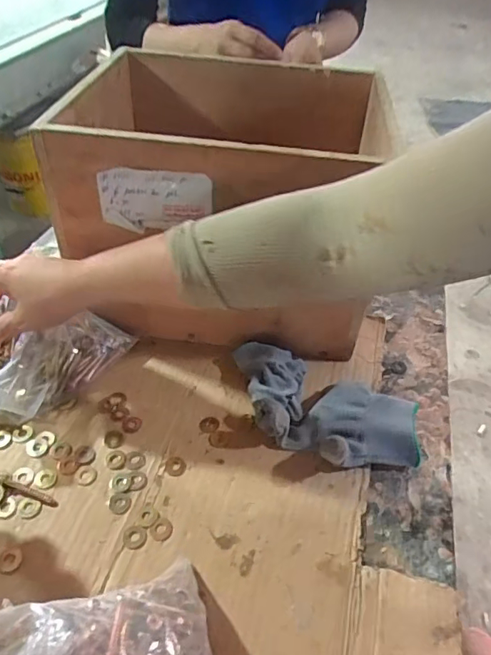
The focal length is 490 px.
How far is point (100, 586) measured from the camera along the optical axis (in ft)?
1.260

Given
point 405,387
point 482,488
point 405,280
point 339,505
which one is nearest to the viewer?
point 405,280

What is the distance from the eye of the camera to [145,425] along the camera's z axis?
49.6 cm

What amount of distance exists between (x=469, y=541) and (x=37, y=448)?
119.8 centimetres

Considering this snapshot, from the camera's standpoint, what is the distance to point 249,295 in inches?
14.54

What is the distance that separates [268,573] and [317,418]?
0.485 ft

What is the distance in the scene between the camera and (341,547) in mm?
416

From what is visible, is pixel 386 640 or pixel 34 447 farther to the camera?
pixel 34 447

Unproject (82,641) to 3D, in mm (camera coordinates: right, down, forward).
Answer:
(-88, 170, 265)

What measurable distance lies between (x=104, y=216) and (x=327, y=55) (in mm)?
709

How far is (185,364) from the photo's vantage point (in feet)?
1.870

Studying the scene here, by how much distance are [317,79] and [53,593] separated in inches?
23.65

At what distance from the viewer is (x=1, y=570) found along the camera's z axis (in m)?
0.390

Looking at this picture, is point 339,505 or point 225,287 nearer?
point 225,287

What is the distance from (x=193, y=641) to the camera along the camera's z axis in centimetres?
31.3

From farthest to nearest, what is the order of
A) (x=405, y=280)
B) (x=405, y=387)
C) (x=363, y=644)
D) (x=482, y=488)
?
(x=482, y=488)
(x=405, y=387)
(x=363, y=644)
(x=405, y=280)

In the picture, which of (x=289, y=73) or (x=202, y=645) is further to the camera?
(x=289, y=73)

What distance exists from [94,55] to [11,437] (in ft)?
8.107

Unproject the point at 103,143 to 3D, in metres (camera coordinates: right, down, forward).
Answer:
(-0.123, -0.159, 0.426)

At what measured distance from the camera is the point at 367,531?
1.415ft

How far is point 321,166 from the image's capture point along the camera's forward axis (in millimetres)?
417

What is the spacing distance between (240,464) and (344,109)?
49.0 cm

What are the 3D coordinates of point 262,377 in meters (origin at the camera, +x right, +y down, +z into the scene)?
(0.018, 0.052, 0.506)
